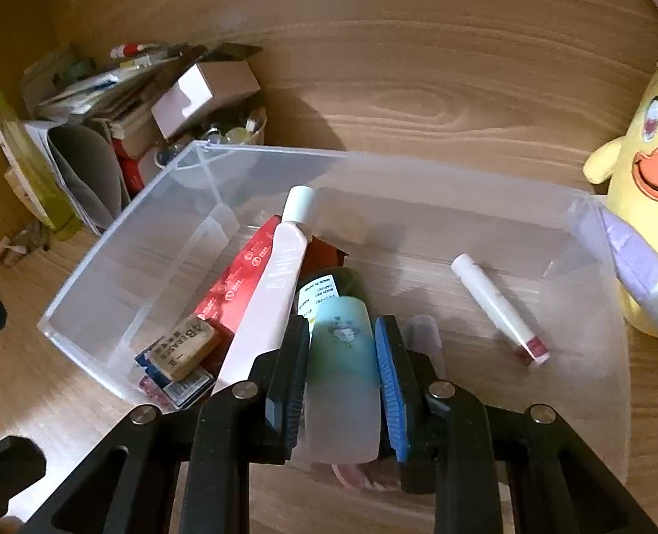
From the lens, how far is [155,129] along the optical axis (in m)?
0.265

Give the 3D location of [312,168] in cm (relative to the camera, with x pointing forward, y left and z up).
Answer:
(19.2, 1.0, 5.8)

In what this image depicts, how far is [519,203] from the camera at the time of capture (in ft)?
0.520

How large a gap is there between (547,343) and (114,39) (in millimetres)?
513

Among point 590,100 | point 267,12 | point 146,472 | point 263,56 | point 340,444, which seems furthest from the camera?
point 263,56

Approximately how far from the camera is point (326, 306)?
0.126m

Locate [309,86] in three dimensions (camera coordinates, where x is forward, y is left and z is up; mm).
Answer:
(263, 18, 158)

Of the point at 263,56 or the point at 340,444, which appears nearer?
the point at 340,444

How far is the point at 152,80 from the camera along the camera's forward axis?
21.4cm

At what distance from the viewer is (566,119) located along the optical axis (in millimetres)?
194

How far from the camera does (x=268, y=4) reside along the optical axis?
0.211 metres

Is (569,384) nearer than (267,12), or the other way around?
(569,384)

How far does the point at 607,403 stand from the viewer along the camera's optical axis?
0.433ft

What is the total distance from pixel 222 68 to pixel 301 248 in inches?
7.15

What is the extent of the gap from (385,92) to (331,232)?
127 mm

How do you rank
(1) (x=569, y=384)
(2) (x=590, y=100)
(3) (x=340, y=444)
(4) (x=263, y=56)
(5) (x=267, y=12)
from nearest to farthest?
(3) (x=340, y=444) < (1) (x=569, y=384) < (2) (x=590, y=100) < (5) (x=267, y=12) < (4) (x=263, y=56)

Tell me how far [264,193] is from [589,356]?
0.744ft

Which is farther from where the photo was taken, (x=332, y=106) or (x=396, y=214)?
(x=332, y=106)

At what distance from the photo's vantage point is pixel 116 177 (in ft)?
0.881

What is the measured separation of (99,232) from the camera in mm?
272

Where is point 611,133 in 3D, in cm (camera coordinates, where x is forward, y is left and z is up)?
(18.1, -22.6, 10.3)

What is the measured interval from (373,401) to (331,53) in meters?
0.254

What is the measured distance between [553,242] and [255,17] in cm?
28.8
